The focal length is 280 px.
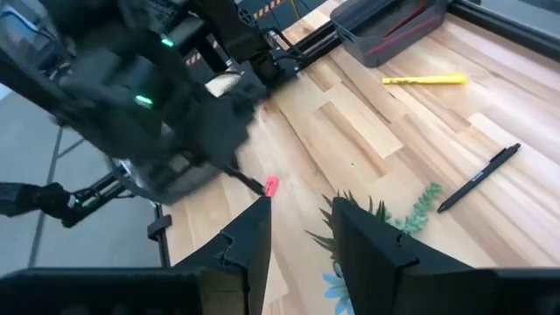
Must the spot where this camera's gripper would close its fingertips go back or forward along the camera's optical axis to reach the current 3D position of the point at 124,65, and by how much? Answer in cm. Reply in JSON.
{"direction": "forward", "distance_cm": 10.9}

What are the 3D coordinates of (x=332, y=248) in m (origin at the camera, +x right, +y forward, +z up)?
(0.066, 0.338, -0.105)

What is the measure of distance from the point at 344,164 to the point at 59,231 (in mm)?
2474

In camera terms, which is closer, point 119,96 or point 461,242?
point 119,96

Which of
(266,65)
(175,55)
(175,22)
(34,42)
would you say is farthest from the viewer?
(34,42)

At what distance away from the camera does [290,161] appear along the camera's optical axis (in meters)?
0.543

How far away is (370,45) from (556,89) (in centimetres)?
28.9

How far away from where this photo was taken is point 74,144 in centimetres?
284.6

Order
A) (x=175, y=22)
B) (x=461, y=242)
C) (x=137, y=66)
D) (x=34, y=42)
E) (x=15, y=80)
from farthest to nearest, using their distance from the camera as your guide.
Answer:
1. (x=34, y=42)
2. (x=175, y=22)
3. (x=15, y=80)
4. (x=461, y=242)
5. (x=137, y=66)

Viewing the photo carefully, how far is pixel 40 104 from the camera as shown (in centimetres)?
49.2

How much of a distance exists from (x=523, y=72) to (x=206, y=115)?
0.494 m

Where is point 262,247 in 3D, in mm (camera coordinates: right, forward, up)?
(-4, 81, -25)

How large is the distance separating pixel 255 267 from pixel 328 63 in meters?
0.632

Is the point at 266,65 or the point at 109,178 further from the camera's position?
the point at 109,178

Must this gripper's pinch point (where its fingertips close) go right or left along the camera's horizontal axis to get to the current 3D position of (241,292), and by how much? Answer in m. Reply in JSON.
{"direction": "left", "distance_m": 0.018}

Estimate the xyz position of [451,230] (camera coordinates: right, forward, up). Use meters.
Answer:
(0.231, 0.374, -0.094)

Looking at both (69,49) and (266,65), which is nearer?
(69,49)

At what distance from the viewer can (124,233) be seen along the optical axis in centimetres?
181.8

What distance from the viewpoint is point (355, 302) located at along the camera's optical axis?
84mm

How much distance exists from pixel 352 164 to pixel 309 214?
11.3cm

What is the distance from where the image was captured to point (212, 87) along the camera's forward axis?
0.775 metres

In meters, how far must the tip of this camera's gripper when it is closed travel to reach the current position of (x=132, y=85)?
0.174

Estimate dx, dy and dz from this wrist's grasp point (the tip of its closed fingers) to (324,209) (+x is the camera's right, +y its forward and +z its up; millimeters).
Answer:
(65, 354, -63)

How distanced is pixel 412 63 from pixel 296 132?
25.9cm

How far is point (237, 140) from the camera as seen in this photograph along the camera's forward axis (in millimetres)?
297

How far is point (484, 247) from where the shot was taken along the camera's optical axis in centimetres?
35.0

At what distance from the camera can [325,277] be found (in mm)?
316
